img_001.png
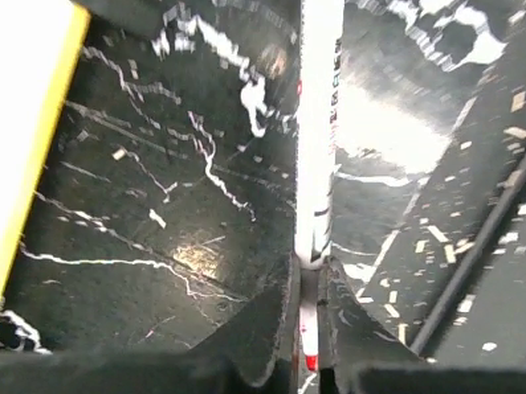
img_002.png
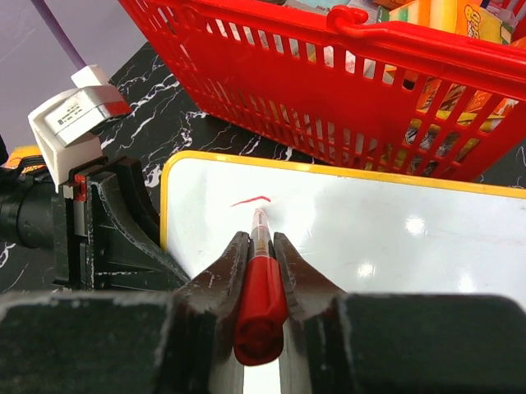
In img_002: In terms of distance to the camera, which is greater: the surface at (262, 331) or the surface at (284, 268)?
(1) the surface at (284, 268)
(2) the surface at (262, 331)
1
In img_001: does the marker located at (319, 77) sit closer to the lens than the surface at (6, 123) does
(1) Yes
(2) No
1
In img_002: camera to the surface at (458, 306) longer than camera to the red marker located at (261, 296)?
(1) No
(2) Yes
1
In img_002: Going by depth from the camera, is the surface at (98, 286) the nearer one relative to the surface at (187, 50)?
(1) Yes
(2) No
1
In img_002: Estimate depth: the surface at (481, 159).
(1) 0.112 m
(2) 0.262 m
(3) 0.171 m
2
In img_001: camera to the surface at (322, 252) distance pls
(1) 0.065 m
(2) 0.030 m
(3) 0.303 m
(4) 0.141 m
4
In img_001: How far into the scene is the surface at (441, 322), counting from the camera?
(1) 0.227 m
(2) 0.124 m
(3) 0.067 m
1
